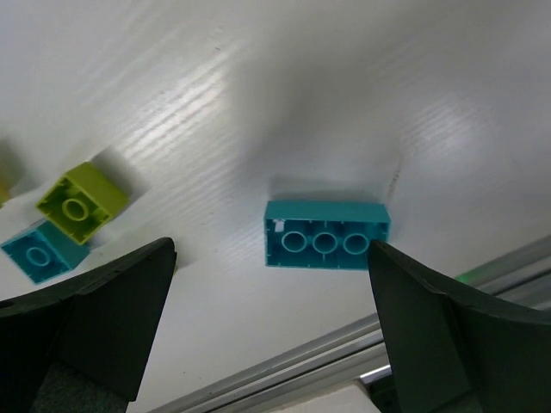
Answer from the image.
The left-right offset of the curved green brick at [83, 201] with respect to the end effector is 10.1 cm to the left.
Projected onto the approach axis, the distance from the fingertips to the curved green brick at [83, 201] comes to 3.4 cm.
